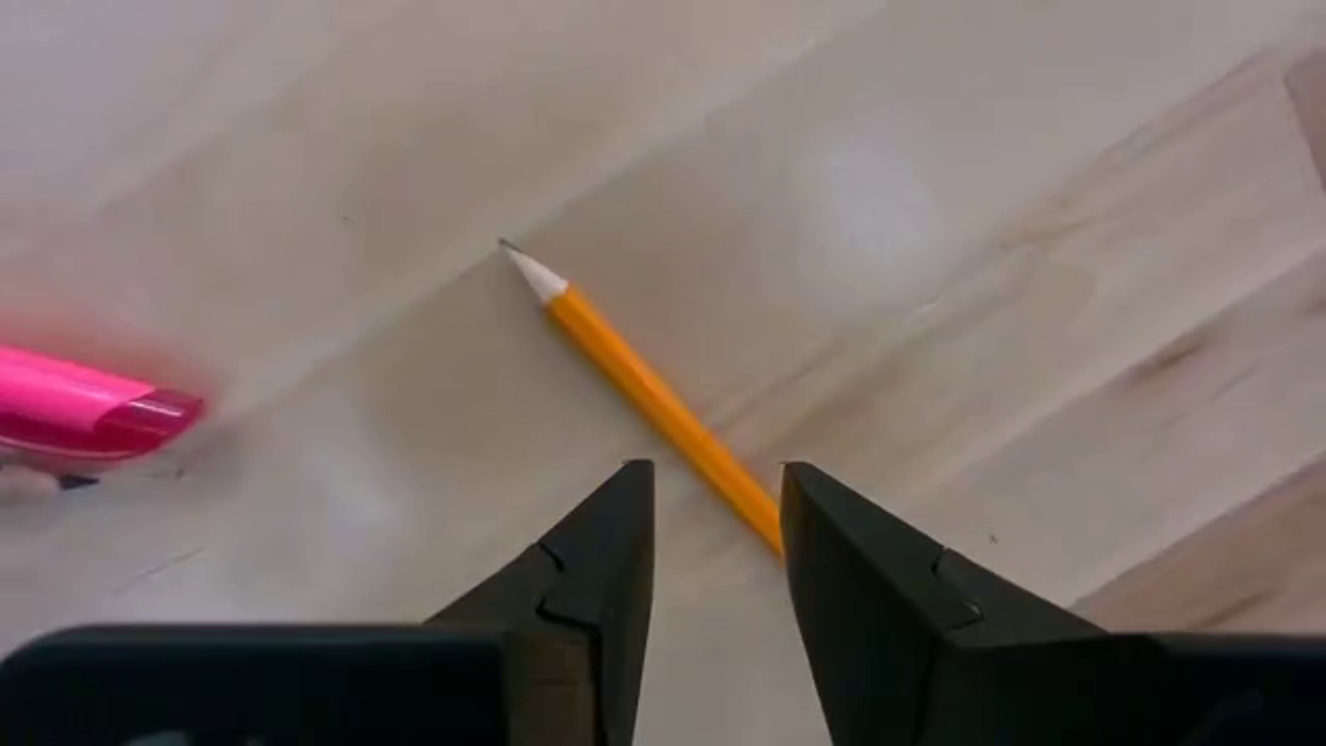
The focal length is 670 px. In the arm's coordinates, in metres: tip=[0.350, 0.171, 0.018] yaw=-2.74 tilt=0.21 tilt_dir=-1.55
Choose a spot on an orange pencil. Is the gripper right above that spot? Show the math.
Orange pencil: at (647, 394)
Where the gripper would land: (707, 451)
Error right in the picture ≈ -0.011 m
Error up in the picture ≈ 0.011 m
Picture right, in the arm's axes = (cos(yaw), sin(yaw)) = (cos(-2.74), sin(-2.74)) = (-0.920, -0.391)
Picture up, in the arm's axes = (-sin(yaw), cos(yaw)) = (0.391, -0.920)
Move = error right * picture right + error up * picture up = -0.011 * (-0.920, -0.391) + 0.011 * (0.391, -0.920) = (0.014, -0.006) m
Target = tip + move = (0.350, 0.171) + (0.014, -0.006) = (0.364, 0.165) m
Length of the move = sqrt(0.014^2 + (-0.006)^2) = 0.015 m
Lined up (within 0.02 m)? 0.015 < 0.02, so yes
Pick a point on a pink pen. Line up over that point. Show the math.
Pink pen: at (83, 403)
Where the gripper would land: (707, 451)
Error right in the picture ≈ -0.112 m
Error up in the picture ≈ 0.014 m
Picture right, in the arm's axes = (cos(yaw), sin(yaw)) = (cos(-2.74), sin(-2.74)) = (-0.920, -0.391)
Picture up, in the arm's axes = (-sin(yaw), cos(yaw)) = (0.391, -0.920)
Move = error right * picture right + error up * picture up = -0.112 * (-0.920, -0.391) + 0.014 * (0.391, -0.920) = (0.109, 0.031) m
Target = tip + move = (0.350, 0.171) + (0.109, 0.031) = (0.459, 0.202) m
Length of the move = sqrt(0.109^2 + 0.031^2) = 0.113 m
Lined up before the move (within 0.02 m)? 0.113 >= 0.02, so no
